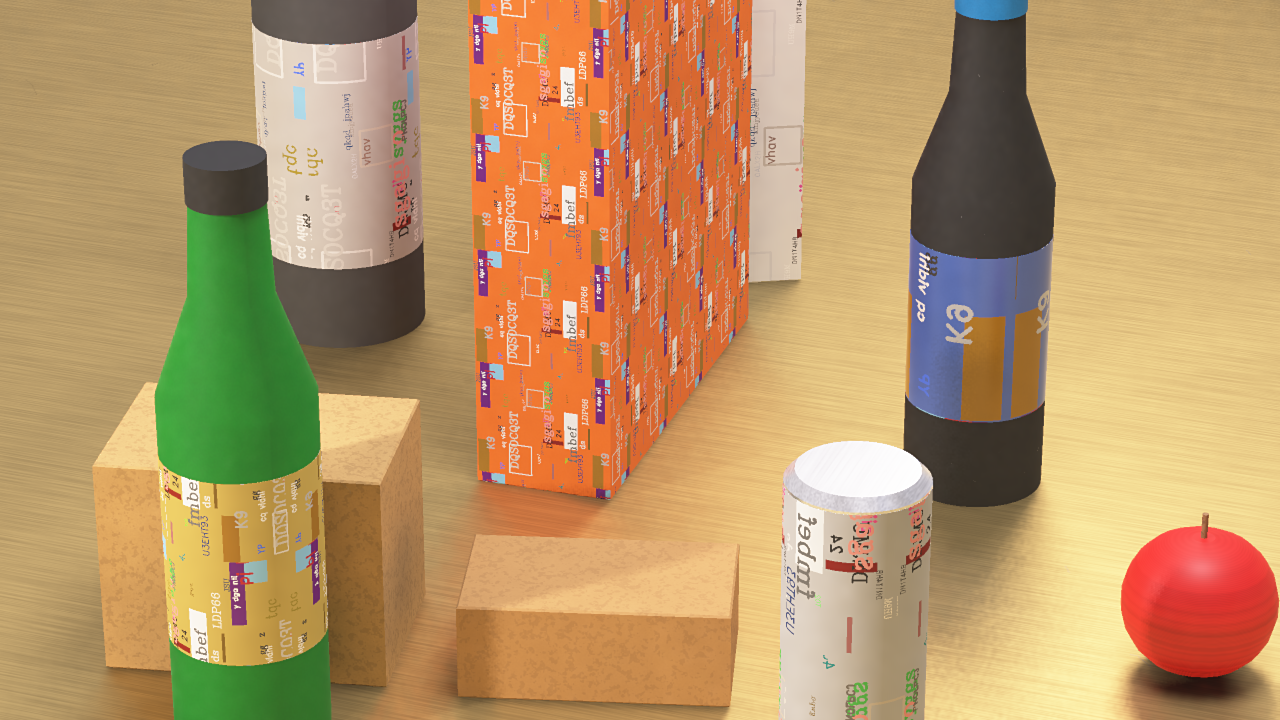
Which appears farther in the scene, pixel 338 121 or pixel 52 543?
pixel 338 121

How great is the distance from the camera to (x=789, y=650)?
4.313 feet

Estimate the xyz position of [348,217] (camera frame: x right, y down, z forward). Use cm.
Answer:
(-13.4, -6.6, 169.0)

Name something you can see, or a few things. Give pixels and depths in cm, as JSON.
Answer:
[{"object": "box", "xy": [598, 620], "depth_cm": 140.0}]

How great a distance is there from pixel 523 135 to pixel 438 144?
44.5 cm

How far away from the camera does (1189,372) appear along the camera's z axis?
1.69 meters

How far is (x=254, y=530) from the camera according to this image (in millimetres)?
1338

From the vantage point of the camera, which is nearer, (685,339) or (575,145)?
(575,145)

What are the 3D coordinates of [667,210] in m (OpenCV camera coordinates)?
(0.012, -0.065, 1.595)

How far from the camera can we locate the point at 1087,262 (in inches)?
71.22

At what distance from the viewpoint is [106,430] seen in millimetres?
1636

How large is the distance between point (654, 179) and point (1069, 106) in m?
0.50

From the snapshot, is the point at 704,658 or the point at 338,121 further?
the point at 338,121

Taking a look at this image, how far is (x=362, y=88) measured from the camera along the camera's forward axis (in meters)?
1.67

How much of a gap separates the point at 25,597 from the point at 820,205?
543 millimetres

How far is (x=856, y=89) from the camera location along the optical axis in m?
2.03

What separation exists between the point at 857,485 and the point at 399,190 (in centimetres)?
47.0

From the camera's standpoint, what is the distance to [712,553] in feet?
4.73
